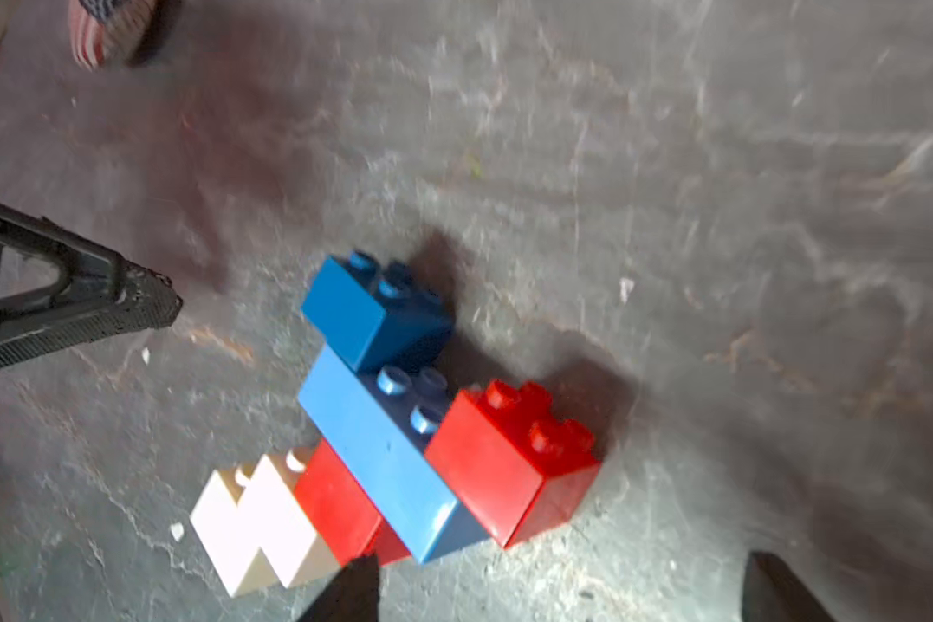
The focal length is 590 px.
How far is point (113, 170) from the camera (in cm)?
32.3
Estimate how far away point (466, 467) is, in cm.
14.2
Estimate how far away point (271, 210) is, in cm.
24.8
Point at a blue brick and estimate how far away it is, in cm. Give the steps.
Location: (381, 412)
Opposite edges: (357, 373), (481, 539)
Size in the image = sqrt((481 - 357)^2 + (539 - 373)^2) = 207 px
Real size ≈ 5.4 cm
Depth = focal length * real size / size in the image = 590 * 5.4 / 207 = 15.4 cm
